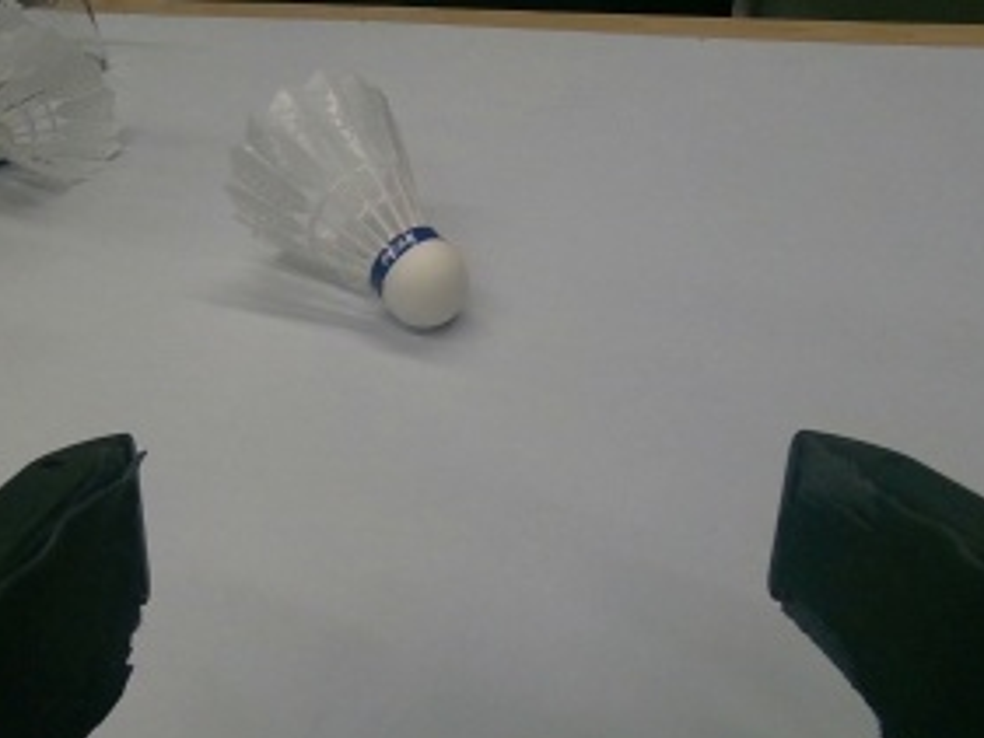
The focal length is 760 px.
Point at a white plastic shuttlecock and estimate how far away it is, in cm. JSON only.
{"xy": [36, 124], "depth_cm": 33.8}
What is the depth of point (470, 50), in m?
0.41
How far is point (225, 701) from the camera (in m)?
0.15
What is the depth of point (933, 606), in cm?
7.2
